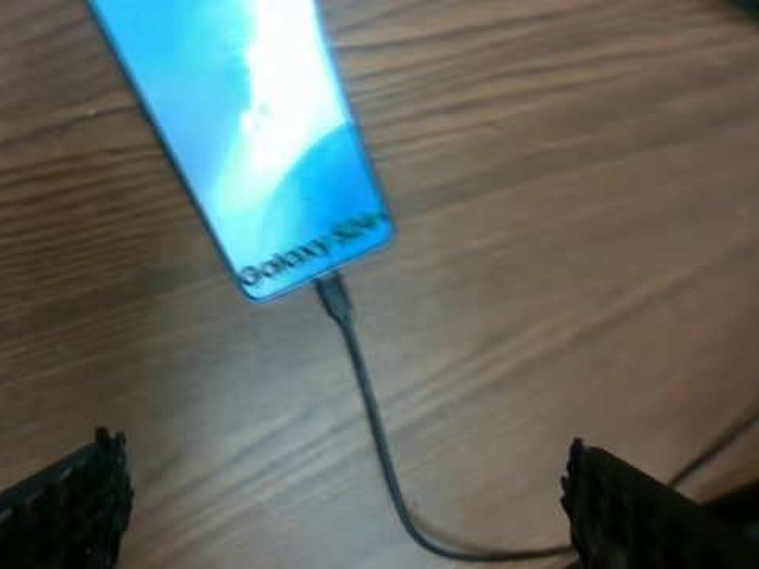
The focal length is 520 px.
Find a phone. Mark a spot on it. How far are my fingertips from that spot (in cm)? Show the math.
Where the fingertips would meet: pixel (347, 467), depth ≈ 9.5 cm
Phone: pixel (226, 60), depth ≈ 19.4 cm
Forward = object depth - fingertip depth = 19.4 - 9.5 = 9.9 cm
Right of the fingertips ≈ -4.7 cm
Down from the fingertips ≈ -11.9 cm
Total distance = sqrt(forward^2 + right^2 + down^2) = sqrt(9.9^2 + (-4.7)^2 + (-11.9)^2) = 16.2 cm
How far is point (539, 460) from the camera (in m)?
0.32
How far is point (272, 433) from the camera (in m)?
0.26
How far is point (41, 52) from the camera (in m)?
0.18
